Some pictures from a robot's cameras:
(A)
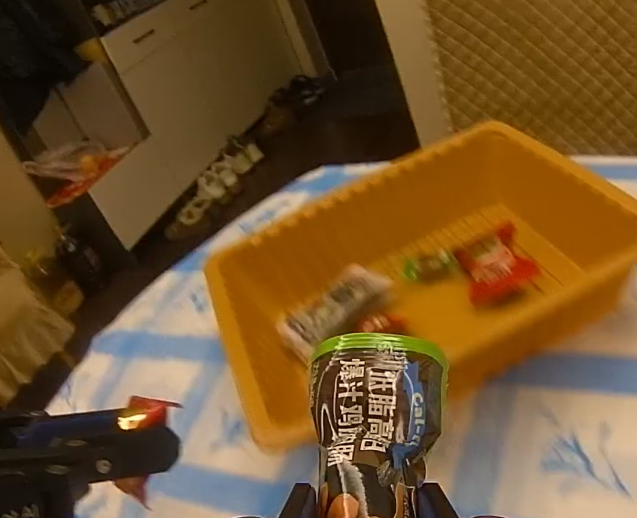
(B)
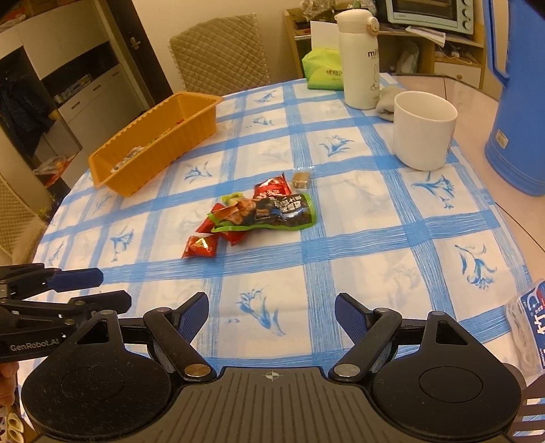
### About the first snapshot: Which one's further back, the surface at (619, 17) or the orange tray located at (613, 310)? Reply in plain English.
Of the surface at (619, 17) and the orange tray located at (613, 310), the more remote from the camera is the surface at (619, 17).

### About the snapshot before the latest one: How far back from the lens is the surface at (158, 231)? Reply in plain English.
The surface at (158, 231) lies at roughly 7.8 ft from the camera.

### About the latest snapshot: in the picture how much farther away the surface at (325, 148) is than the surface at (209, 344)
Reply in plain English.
The range offset of the surface at (325, 148) beyond the surface at (209, 344) is 0.4 ft.

